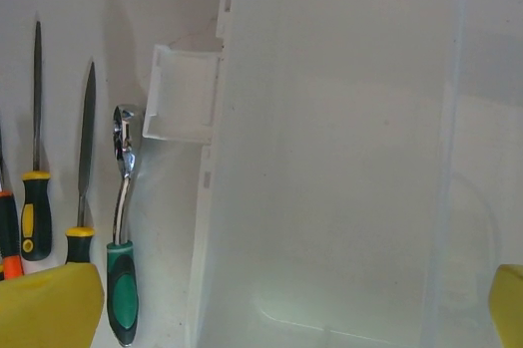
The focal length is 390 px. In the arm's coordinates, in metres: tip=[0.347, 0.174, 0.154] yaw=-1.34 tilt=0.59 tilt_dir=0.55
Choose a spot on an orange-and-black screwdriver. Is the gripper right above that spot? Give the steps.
Orange-and-black screwdriver: pixel (5, 223)
Spot straight below the gripper: (343, 223)
Offset right in the picture ≈ -0.235 m
Offset up in the picture ≈ -0.007 m
Picture right, in the arm's axes = (cos(yaw), sin(yaw)) = (cos(-1.34), sin(-1.34)) = (0.229, -0.973)
Picture up, in the arm's axes = (-sin(yaw), cos(yaw)) = (0.973, 0.229)
Move = offset right × picture right + offset up × picture up = -0.235 × (0.229, -0.973) + (-0.007) × (0.973, 0.229) = (-0.061, 0.227) m
New position = tip + move = (0.347, 0.174) + (-0.061, 0.227) = (0.286, 0.401) m
Length of the move = √((-0.061)² + 0.227²) = 0.235 m
Lined up (within 0.02 m)? 0.235 ≥ 0.02, so no
